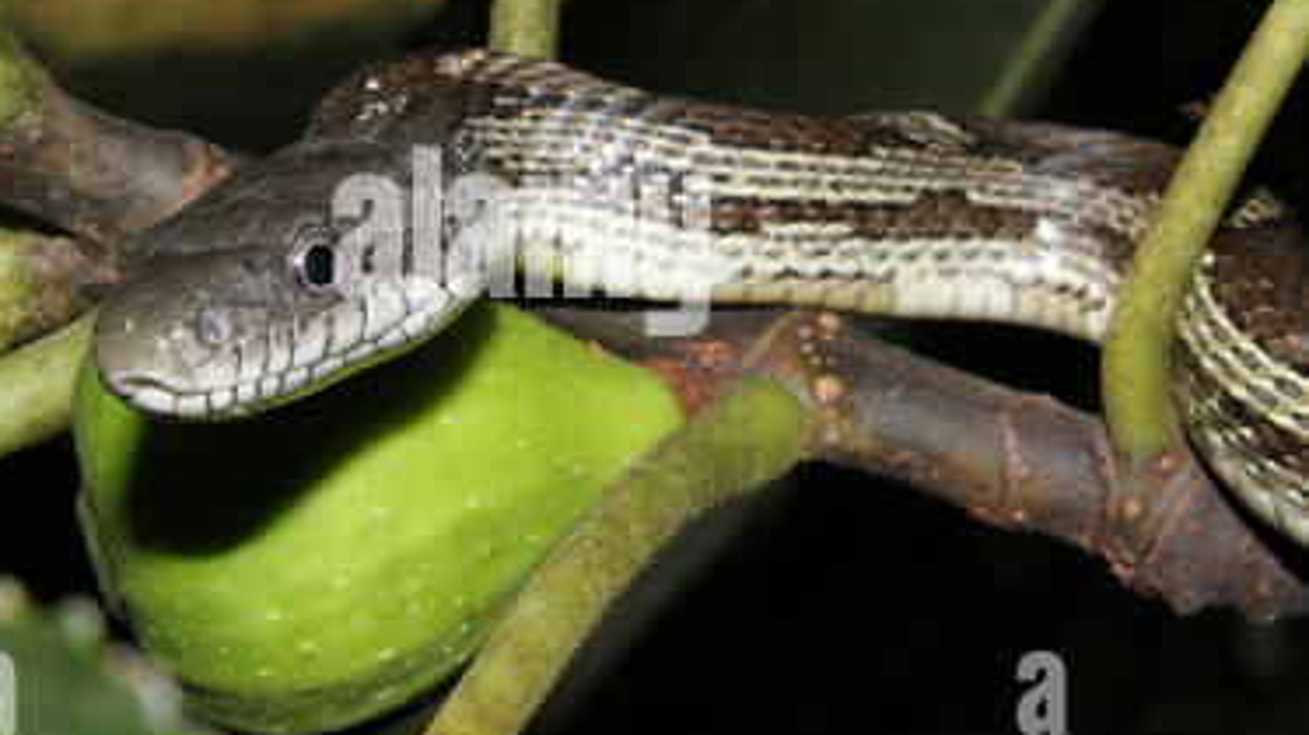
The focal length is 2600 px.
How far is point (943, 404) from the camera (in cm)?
23.3
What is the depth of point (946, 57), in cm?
29.5
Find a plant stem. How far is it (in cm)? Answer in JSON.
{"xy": [610, 565], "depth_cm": 19.4}
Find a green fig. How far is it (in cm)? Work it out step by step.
Position in the image: (355, 519)
Edge pixels: (117, 610), (670, 393)
Size in the image = √((670 - 117)² + (610 - 393)²) = 594 px
True size ≈ 4.9 cm
Distance = focal length · true size / size in the image = 2600 · 4.9 / 594 = 21.4 cm
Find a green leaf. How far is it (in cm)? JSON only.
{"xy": [64, 698], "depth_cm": 16.5}
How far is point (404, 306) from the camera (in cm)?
26.1
